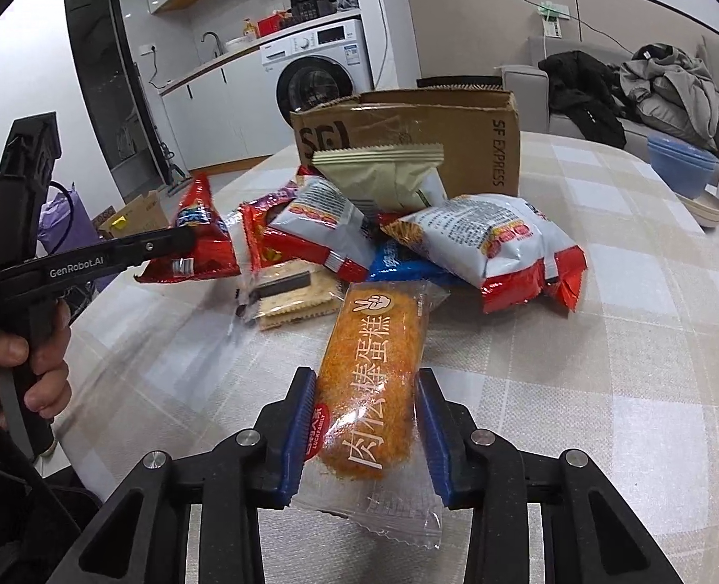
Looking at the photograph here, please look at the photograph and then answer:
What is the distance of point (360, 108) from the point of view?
23.2 cm

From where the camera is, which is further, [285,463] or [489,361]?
[489,361]

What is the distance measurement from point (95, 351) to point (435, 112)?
14.39 inches

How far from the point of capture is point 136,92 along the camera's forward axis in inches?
73.43

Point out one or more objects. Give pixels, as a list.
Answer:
- blue bowl (684,161)

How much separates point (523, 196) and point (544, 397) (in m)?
0.236

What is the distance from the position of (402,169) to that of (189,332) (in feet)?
0.646

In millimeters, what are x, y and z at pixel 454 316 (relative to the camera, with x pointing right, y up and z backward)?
(60, -15, -196)

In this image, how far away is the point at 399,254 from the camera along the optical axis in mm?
204

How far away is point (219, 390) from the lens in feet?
0.597

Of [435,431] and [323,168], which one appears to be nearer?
[435,431]

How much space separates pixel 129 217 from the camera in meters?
1.255

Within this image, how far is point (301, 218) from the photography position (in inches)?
7.99

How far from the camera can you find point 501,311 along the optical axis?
19.1cm

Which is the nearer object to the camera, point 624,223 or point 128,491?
point 128,491

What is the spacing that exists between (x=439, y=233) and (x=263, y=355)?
13.1 cm

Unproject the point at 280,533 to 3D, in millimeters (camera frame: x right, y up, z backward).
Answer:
(-37, -111, -114)

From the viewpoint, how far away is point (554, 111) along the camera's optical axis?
1041 millimetres
